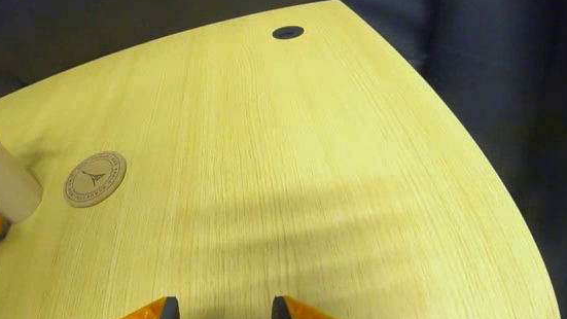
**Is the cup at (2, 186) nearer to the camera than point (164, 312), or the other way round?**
point (164, 312)

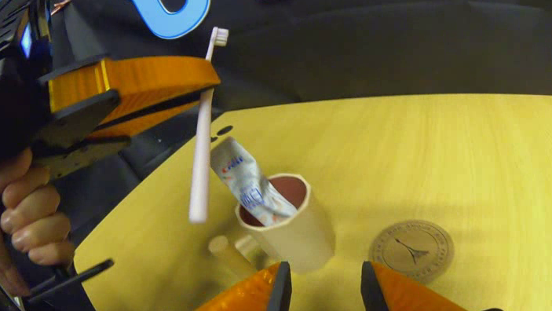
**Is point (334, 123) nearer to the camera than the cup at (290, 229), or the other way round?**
the cup at (290, 229)

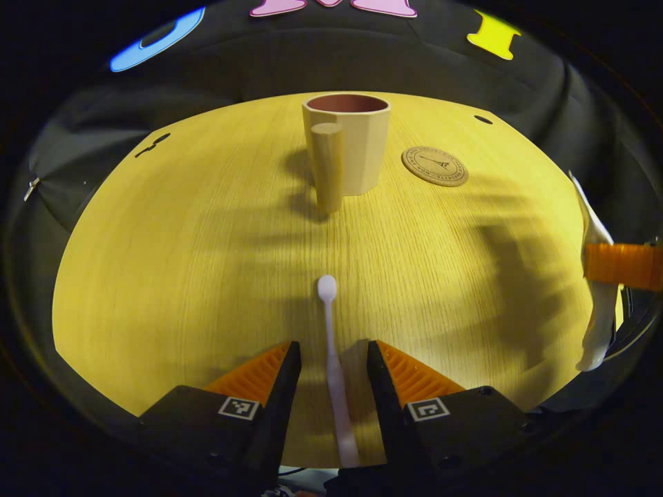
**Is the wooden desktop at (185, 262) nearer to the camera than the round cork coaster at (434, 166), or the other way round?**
the wooden desktop

